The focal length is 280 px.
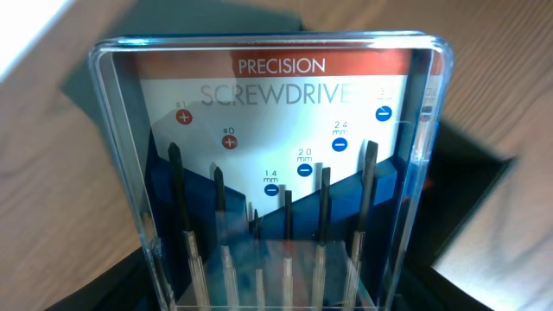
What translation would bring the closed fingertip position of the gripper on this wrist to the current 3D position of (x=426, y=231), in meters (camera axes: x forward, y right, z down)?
(0.122, 0.116, 0.025)

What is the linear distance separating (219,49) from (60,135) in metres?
0.37

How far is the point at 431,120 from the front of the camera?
0.239 ft

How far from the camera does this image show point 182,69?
73 mm

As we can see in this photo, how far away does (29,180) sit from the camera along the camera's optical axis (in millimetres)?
336

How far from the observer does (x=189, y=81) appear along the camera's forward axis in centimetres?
7.4

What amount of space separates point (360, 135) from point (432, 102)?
1.9cm

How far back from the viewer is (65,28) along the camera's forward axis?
36.9cm

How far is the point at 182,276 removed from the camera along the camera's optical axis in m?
0.09

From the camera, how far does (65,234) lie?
31.5 cm

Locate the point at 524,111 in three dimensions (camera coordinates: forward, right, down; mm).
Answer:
(257, 227, -42)

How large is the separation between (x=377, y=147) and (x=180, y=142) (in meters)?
0.06

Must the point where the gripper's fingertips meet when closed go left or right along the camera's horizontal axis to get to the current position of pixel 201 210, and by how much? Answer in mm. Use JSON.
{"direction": "left", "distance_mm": 22}

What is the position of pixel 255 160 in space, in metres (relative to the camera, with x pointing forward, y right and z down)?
(0.081, -0.007, 0.001)

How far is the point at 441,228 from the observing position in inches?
7.71

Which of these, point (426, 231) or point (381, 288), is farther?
point (426, 231)

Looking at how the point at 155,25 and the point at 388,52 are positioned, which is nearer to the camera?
the point at 388,52

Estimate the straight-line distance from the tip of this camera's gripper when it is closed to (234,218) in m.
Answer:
0.02

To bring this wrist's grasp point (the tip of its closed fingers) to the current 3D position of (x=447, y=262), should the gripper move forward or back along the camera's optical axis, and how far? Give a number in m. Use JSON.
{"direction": "forward", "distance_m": 0.150}

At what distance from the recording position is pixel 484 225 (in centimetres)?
24.5

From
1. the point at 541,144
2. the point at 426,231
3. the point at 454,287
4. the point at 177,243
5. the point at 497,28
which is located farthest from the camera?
the point at 497,28

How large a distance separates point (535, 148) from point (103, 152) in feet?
1.45

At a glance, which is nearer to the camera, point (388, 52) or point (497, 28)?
point (388, 52)

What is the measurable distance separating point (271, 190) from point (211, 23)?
30.8 centimetres

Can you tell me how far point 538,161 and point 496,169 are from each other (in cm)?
11.1

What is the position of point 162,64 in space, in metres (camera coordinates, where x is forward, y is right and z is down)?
(0.072, -0.030, -0.024)

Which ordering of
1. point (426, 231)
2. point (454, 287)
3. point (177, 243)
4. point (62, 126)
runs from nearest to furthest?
1. point (454, 287)
2. point (177, 243)
3. point (426, 231)
4. point (62, 126)
